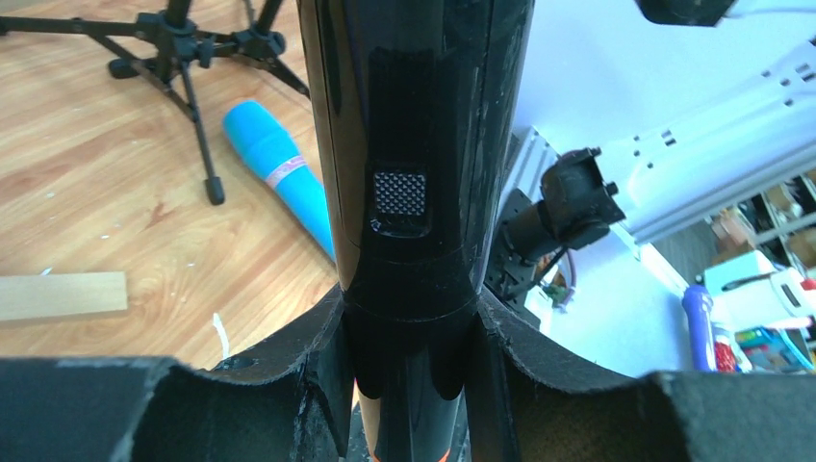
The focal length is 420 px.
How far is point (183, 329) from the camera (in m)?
0.274
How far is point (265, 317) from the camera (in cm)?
31.1
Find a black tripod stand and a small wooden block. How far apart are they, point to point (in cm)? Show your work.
Black tripod stand: at (165, 29), depth ≈ 28.9 cm
Small wooden block: at (49, 295), depth ≈ 23.1 cm
Gap in the image plane ≈ 18.1 cm
Depth gap = 28.9 − 23.1 = 5.8 cm
Distance = √(gap in the image plane² + depth gap²) = √(18.1² + 5.8²) = 19.0 cm
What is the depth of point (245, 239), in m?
0.330
